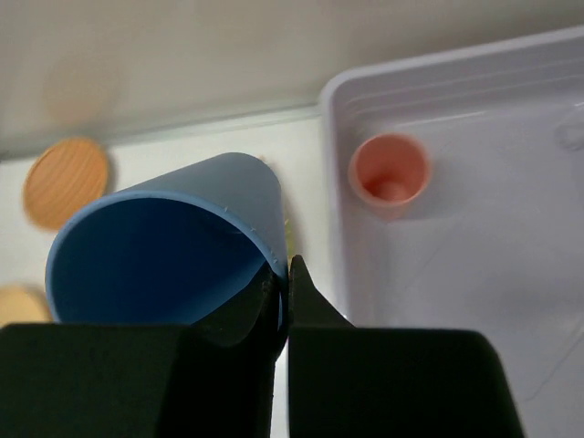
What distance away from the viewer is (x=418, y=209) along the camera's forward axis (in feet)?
1.667

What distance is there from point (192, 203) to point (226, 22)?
40.0 centimetres

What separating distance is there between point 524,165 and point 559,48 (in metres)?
0.147

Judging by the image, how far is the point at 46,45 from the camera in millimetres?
459

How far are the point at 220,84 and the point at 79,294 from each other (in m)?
0.480

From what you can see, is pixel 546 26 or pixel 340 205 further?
pixel 546 26

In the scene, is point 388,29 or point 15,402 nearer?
point 15,402

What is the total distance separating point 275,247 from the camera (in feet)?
0.416

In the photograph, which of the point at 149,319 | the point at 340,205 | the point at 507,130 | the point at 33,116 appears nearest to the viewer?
the point at 149,319

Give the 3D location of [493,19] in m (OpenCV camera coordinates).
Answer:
(0.241, -0.245, 0.442)

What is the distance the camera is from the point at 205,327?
77mm

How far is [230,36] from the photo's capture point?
0.455 meters

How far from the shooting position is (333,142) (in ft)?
1.470

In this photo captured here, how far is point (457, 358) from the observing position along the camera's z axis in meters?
0.032

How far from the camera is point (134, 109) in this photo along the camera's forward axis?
611 millimetres

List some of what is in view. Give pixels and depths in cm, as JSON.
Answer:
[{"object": "blue cup", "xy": [173, 246], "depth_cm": 18.4}, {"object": "plastic bin", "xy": [494, 209], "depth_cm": 48.6}, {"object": "coral cup", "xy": [388, 173], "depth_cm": 50.3}]

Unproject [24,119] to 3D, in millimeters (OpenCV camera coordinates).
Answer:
(-490, -173, 629)

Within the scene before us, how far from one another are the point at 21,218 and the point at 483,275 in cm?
79.2
